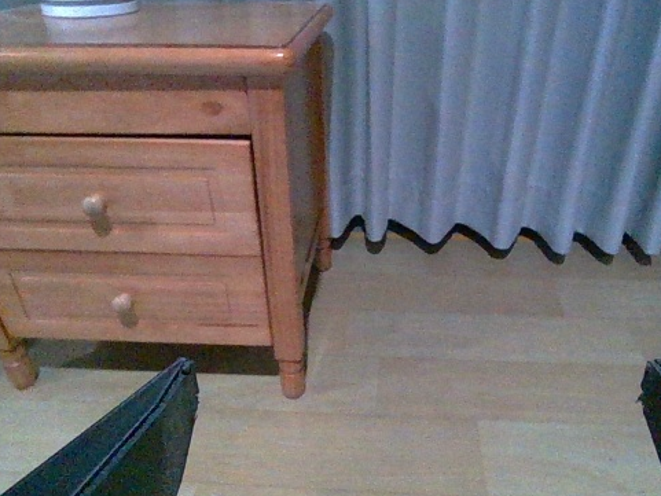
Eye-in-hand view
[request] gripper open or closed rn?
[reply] Open, fingers wide apart
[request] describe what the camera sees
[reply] A wooden nightstand with round knobs stands on a light wood-look floor next to a long grey-blue curtain, with dark gripper fingers at the lower edges.
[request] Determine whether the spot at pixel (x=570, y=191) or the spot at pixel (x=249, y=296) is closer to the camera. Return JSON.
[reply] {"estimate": "spot at pixel (x=249, y=296)"}
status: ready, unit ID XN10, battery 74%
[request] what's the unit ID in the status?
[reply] XN10
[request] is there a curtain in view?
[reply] Yes, there's a curtain in view.
